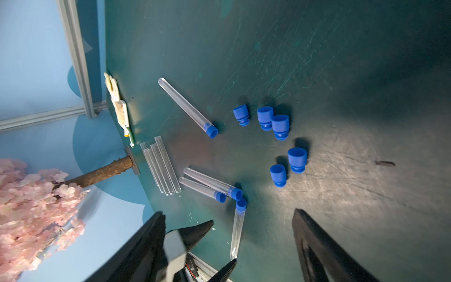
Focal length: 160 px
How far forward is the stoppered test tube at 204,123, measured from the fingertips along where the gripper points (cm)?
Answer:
15.1
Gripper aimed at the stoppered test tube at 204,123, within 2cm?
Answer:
No
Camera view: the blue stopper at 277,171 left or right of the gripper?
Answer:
right
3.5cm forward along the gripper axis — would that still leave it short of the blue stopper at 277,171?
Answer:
Yes
